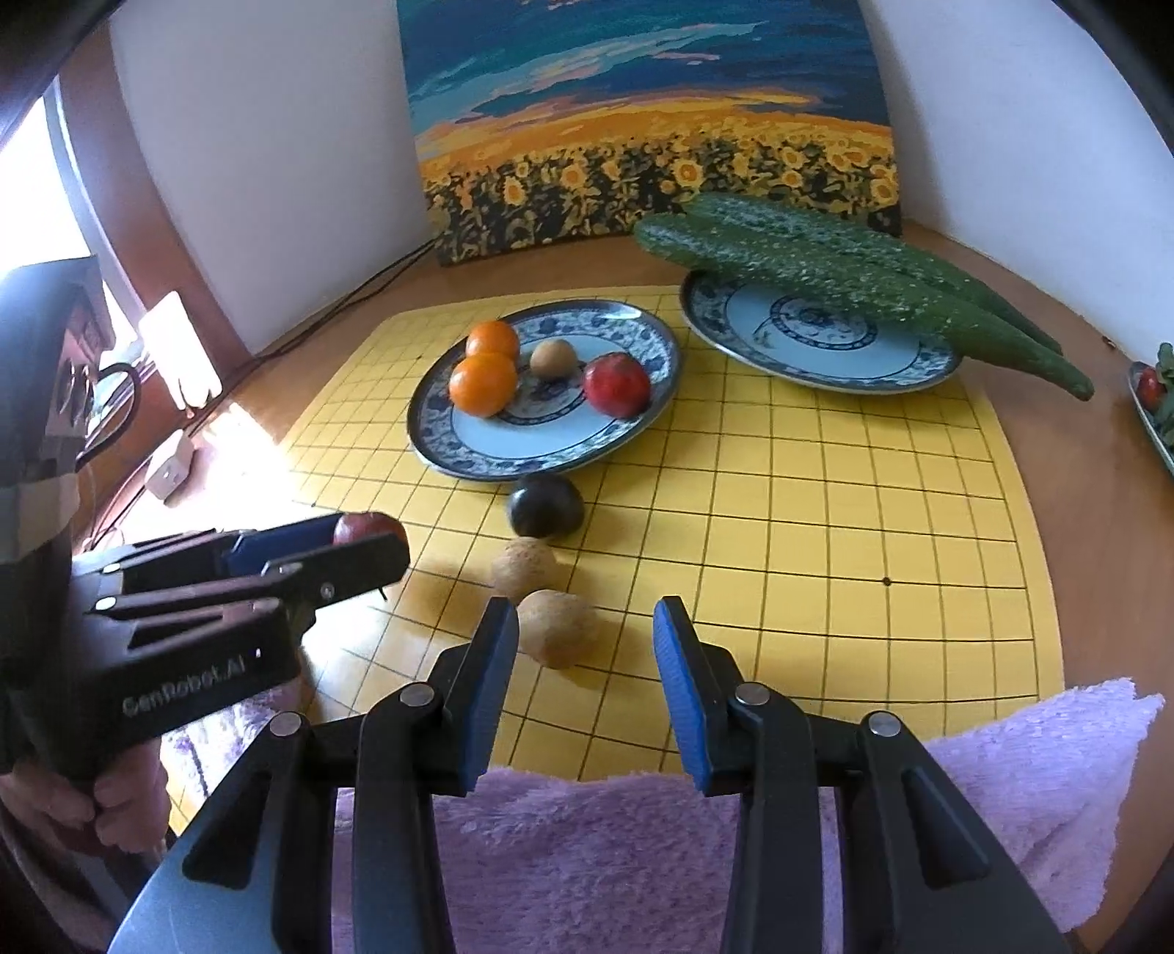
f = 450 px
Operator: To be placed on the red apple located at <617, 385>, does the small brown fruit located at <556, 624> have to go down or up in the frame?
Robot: up
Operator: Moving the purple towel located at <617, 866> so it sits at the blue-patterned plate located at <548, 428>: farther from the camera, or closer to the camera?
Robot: farther
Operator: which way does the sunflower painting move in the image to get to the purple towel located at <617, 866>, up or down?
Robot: down
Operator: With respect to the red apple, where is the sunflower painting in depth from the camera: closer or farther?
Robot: farther
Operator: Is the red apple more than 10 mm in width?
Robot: yes
